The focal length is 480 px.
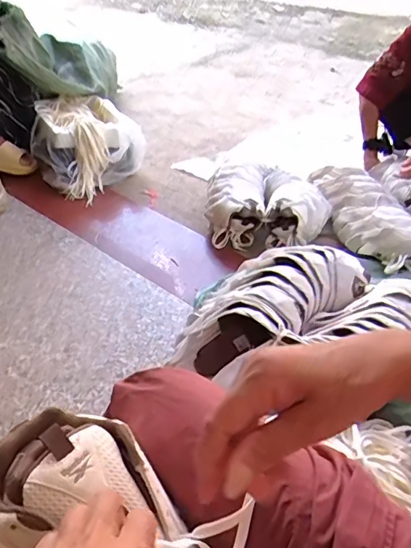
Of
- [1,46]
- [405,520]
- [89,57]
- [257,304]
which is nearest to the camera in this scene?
[405,520]

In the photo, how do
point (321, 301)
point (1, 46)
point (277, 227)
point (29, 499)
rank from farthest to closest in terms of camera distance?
point (1, 46) → point (277, 227) → point (321, 301) → point (29, 499)

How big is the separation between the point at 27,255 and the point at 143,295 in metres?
0.376

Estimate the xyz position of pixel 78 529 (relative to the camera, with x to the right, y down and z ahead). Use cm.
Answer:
(-7.5, 15.1, 28.0)

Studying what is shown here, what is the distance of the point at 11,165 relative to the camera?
1620 millimetres

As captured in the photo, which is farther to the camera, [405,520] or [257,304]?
[257,304]

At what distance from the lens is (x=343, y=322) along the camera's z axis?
0.934 m

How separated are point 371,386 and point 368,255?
1.130 metres

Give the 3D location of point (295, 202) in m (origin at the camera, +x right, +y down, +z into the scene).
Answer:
(0.237, -0.186, 1.271)

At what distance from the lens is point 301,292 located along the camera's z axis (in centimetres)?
101.9

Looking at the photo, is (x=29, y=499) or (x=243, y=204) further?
(x=243, y=204)

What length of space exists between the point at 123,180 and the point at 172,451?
1308 millimetres

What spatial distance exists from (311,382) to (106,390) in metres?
0.768

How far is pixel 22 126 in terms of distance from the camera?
1.556 metres

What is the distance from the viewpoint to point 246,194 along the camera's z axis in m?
1.332

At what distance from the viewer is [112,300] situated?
3.821 feet

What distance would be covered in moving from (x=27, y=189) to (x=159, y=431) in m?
1.305

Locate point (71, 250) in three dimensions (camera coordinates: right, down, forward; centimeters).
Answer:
(-37.4, -6.5, 133.6)

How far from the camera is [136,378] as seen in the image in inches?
18.25

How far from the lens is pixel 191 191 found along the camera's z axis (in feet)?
5.345

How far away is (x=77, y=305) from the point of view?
1163 millimetres

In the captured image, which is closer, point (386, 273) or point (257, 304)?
point (257, 304)

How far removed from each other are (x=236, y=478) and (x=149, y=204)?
1.333 metres
